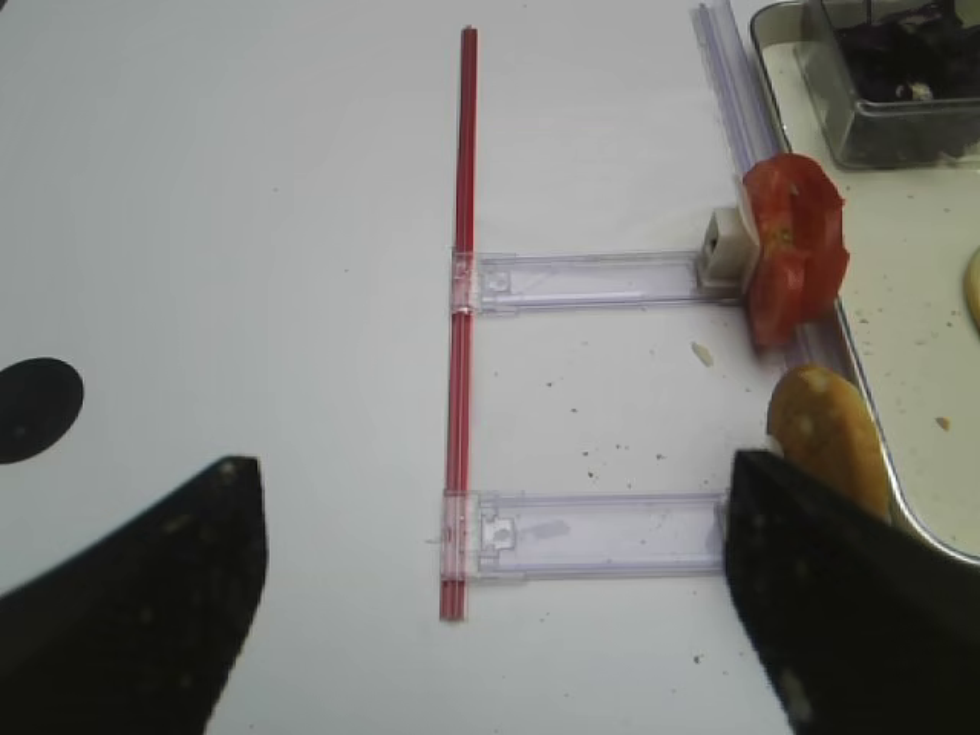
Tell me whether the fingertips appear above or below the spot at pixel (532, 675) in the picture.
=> Above.
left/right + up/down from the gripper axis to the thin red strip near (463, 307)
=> Left: 1.3 centimetres, down: 6.4 centimetres.
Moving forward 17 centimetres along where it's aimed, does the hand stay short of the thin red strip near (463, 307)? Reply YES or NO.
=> YES.
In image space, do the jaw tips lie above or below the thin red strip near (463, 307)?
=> Below.
